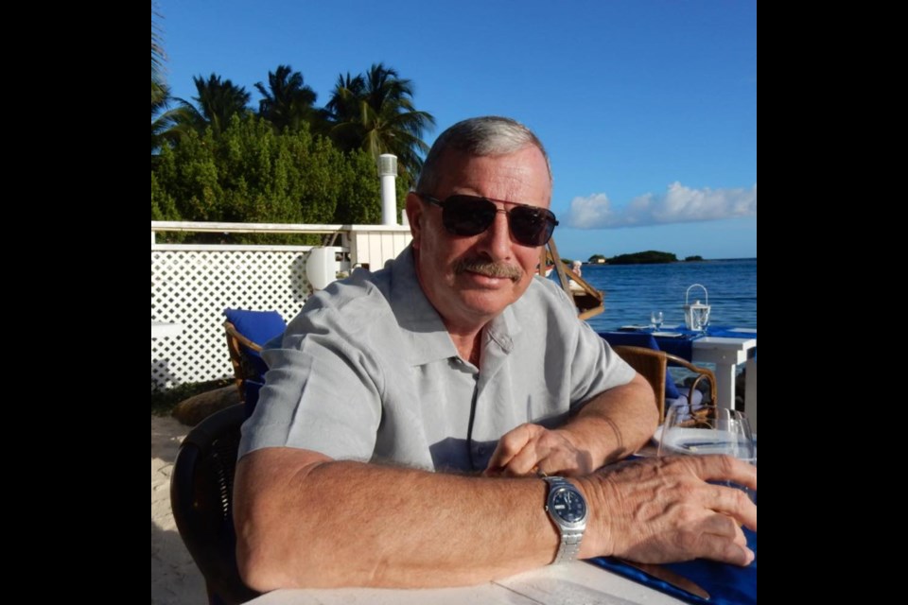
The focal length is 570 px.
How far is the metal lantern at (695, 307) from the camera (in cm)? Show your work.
Opposite edges: (697, 283), (697, 332)
True size ≈ 39.3 cm
Apparent size = 332 − 283 = 49 px
Depth = focal length × true size / apparent size = 570 × 39.3 / 49 = 457.2 cm
